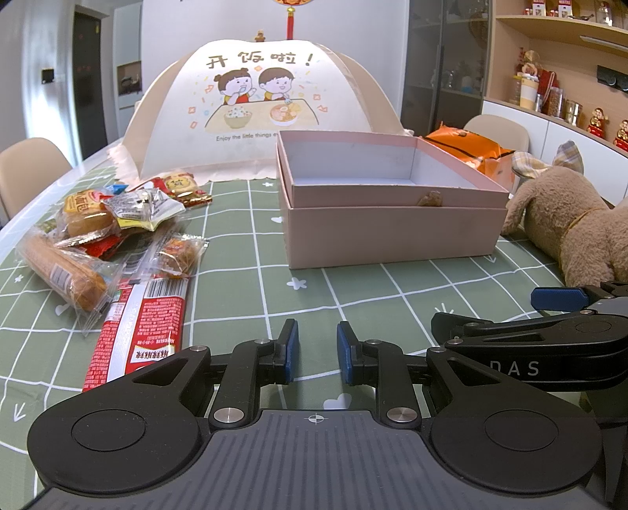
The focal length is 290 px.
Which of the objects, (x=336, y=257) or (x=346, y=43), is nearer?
(x=336, y=257)

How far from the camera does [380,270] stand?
22.9 cm

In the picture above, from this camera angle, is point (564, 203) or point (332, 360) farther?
point (564, 203)

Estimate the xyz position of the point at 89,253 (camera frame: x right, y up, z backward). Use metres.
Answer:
(-0.211, 0.005, -0.216)

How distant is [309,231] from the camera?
0.208 m

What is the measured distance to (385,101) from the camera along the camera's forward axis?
659mm

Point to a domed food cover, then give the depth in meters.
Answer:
(255, 110), 0.395 meters

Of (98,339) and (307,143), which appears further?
(307,143)

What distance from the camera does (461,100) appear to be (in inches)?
51.25

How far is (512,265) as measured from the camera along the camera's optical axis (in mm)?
242

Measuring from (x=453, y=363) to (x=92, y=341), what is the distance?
0.205 metres

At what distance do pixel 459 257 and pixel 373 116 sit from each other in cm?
51.2

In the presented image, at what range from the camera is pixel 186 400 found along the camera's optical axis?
0.068 metres

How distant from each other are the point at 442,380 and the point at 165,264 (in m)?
0.189

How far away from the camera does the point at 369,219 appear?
211 mm

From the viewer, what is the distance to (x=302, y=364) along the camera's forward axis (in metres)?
0.155

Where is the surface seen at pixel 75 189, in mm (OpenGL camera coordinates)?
(-427, 124, -386)

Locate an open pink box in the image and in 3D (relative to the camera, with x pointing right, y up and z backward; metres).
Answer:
(392,232), at (0.060, 0.021, -0.221)

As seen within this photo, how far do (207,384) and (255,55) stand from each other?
49.6 centimetres

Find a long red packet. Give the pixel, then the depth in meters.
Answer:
[137,334], 0.149 meters
